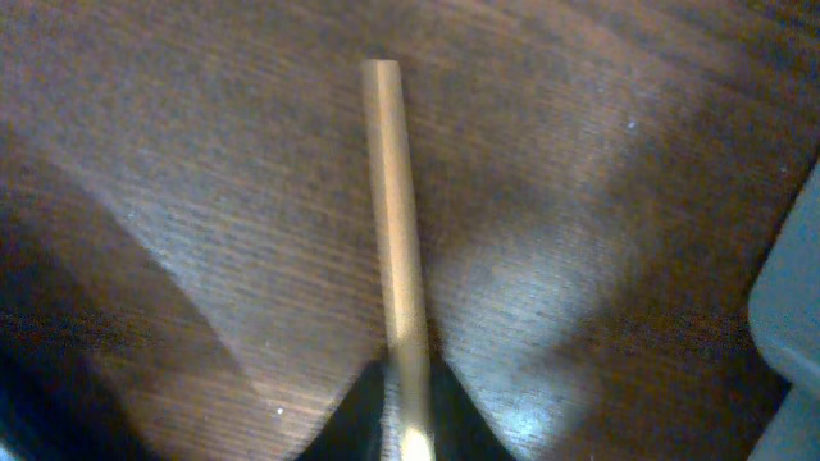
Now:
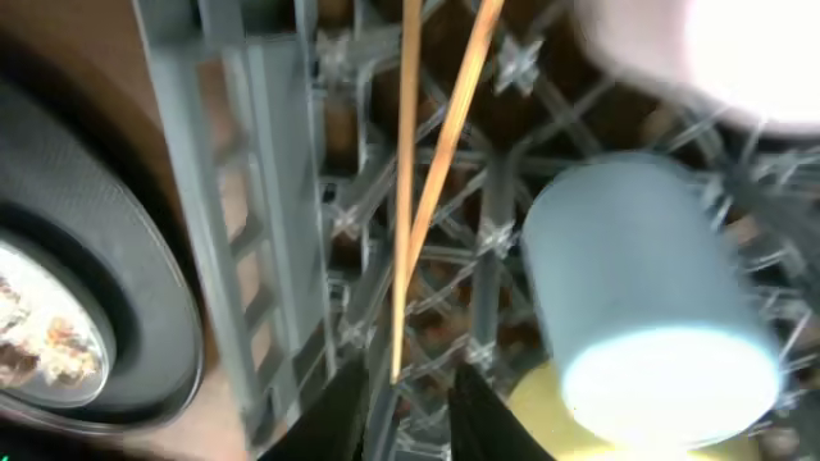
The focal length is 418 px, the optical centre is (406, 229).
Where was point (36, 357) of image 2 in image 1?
out of view
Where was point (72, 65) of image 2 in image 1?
[82, 248]
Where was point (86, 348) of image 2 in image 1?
out of view
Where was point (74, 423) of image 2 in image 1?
out of view
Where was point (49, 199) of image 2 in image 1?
out of view
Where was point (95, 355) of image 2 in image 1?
out of view
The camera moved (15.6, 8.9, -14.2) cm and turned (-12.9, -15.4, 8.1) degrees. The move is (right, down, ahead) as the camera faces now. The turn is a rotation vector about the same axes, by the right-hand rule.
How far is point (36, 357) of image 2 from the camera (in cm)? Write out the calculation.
Match in image 1: out of view, so can't triangulate
Estimated depth ≈ 36.6 cm
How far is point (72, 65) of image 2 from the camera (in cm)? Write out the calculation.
Match in image 1: (82, 248)
Lens distortion: small
Corrected for the turn = (82, 248) rotated by (12.9, 15.4, -8.1) degrees = (232, 189)
Shift in x = 232 − 72 = 160 px
Pixels from centre = 232 − 406 = -174 px
Depth = (focal length × move right − pixels from centre × move ahead) ÷ shift = (418 × 15.6 − (-174) × (-14.2)) ÷ 160 = (6520.8 − 2470.8) ÷ 160 = 4050 ÷ 160 = 25.3 cm
